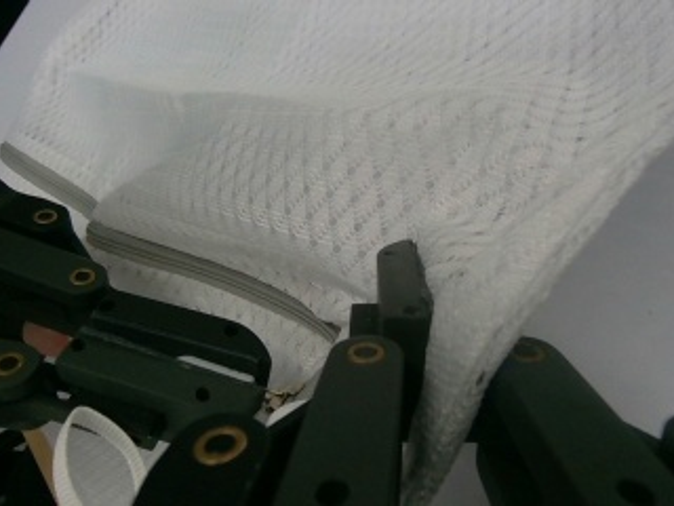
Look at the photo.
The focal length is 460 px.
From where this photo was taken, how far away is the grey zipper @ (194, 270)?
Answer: 17.9 centimetres
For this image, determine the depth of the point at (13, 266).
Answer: 11.1 centimetres
